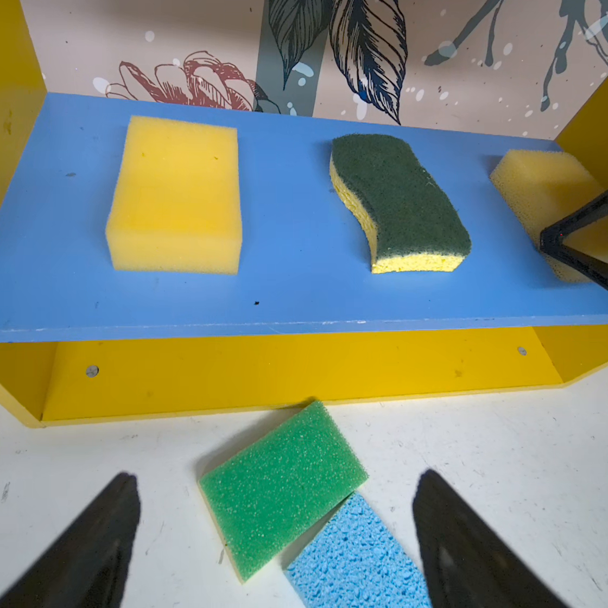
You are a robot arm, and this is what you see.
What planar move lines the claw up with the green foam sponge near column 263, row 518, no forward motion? The move is 5mm to the left and 171mm down.
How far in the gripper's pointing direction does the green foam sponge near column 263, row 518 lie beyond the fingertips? It's 99mm.
